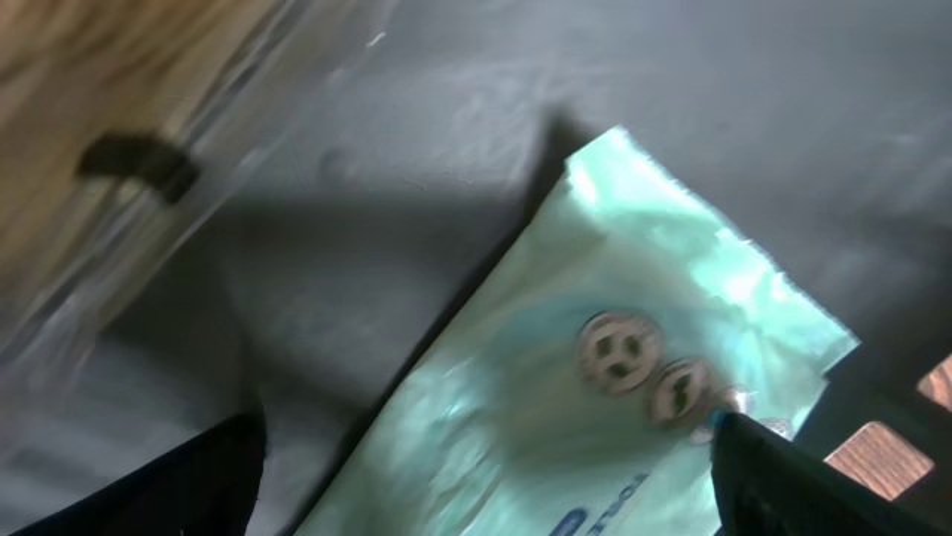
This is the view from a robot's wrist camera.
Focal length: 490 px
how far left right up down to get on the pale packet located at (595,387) right by 2.3 cm, up by 1.3 cm
